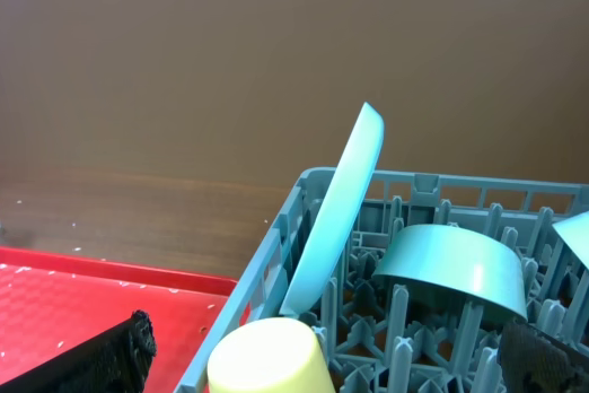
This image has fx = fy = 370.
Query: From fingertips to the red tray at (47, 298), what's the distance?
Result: ~16.1 inches
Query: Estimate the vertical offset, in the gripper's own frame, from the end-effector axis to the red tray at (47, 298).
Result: down by 7.0 inches
